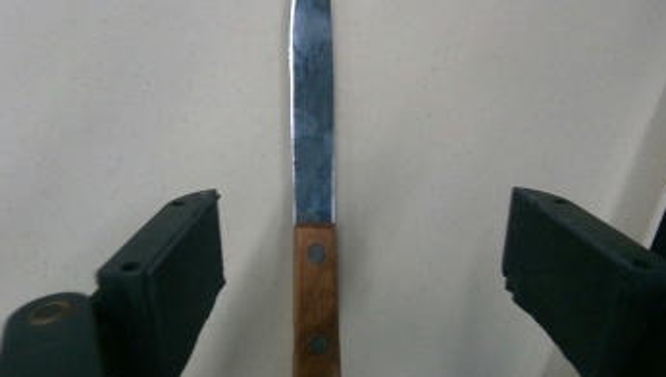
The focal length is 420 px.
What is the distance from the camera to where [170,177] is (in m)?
0.135

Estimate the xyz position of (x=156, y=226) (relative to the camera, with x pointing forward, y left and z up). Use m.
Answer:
(0.079, 0.034, -0.007)

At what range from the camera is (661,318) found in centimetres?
6.8

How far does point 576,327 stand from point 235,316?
9.4cm

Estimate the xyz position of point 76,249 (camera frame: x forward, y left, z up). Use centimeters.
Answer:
(12.8, 8.0, -1.9)

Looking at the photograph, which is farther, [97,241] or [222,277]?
[97,241]

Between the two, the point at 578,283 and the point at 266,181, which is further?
the point at 266,181

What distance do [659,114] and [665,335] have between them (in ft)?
0.423

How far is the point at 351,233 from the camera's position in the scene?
140 millimetres

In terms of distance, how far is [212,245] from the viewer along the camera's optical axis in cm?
9.0

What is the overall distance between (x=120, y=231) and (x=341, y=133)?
78mm

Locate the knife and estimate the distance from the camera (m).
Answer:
[314, 204], 0.138 m

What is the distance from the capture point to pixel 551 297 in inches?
3.30

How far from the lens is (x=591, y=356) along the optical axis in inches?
2.89

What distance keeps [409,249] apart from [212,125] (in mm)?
78

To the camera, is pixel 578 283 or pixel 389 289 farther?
pixel 389 289

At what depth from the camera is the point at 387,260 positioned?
140 millimetres

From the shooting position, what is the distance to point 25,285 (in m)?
0.125
